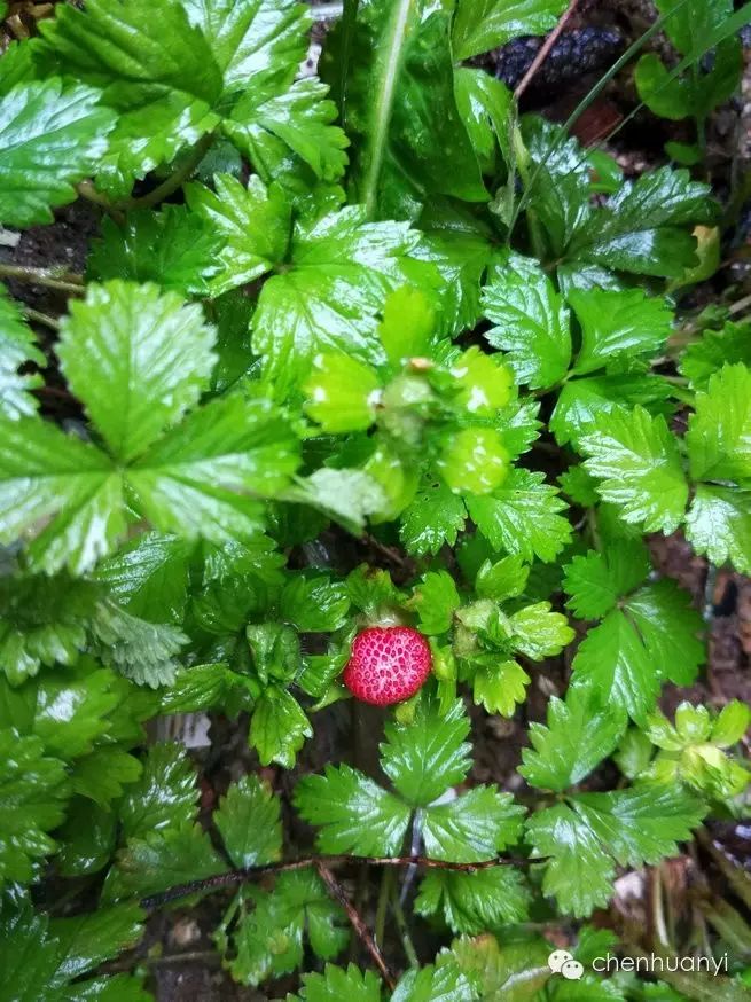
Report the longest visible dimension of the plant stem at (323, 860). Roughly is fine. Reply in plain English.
It comes to about 69 millimeters.
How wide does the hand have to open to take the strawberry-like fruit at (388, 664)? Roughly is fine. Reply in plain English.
14 millimeters, roughly.
